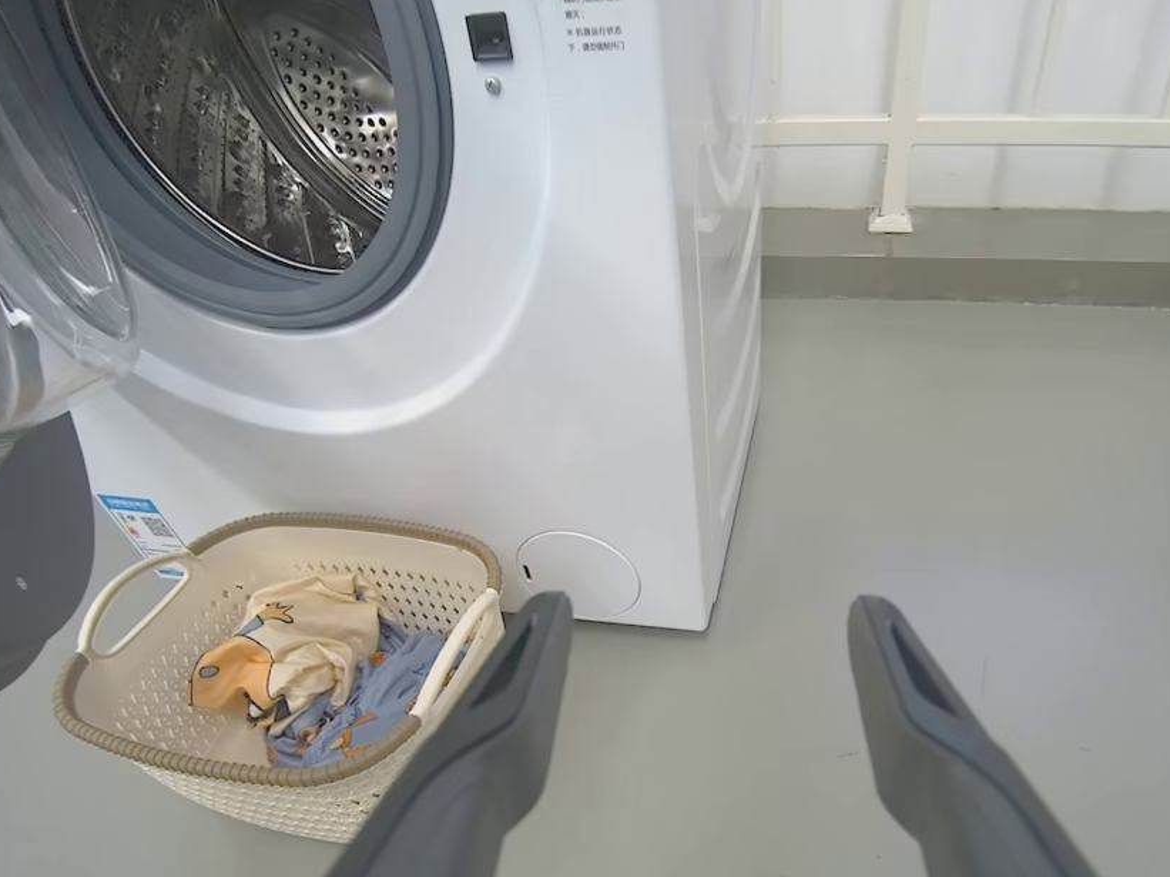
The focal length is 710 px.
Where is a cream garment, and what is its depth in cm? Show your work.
Pixel: (285, 662)
Endpoints: (248, 619), (346, 699)
Span in the image = √((346 − 248)² + (699 − 619)²) = 127 px
Real span ≈ 9.4 cm
Distance from the camera = focal length × real span ÷ span in the image = 710 × 9.4 ÷ 127 = 52.6 cm
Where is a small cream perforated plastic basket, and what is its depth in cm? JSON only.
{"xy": [425, 566], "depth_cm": 57.7}
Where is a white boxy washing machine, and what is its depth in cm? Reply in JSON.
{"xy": [261, 184], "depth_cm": 58.3}
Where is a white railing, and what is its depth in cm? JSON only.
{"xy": [899, 131], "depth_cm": 105.5}
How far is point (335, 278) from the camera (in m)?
0.46
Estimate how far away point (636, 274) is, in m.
0.40
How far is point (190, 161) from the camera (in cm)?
54.2
